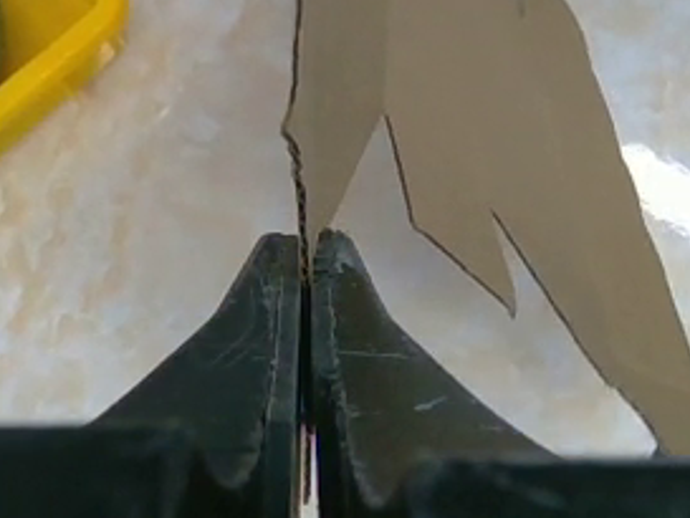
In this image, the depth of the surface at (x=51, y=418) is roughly 17.7 inches.
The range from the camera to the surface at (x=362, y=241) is 17.8 inches.
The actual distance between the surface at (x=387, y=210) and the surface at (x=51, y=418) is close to 7.0 inches.
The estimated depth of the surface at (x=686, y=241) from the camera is 17.6 inches.
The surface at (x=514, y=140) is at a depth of 17.5 inches.
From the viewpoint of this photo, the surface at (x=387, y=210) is 17.9 inches away.
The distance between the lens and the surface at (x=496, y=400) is 17.4 inches.
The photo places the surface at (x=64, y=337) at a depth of 17.9 inches.
